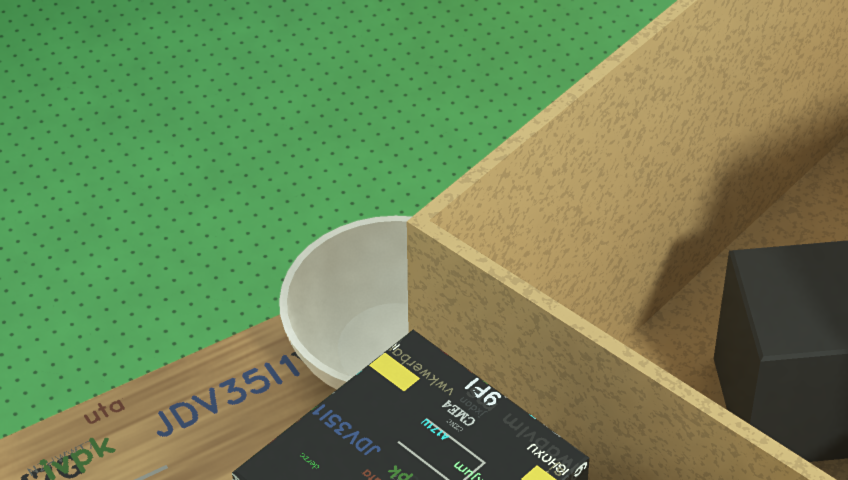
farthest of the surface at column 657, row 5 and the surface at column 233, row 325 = surface at column 657, row 5
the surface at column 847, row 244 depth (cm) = 83
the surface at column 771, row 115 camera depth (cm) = 89
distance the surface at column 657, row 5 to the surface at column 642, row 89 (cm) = 138
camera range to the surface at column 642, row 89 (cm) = 78
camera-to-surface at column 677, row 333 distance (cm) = 89
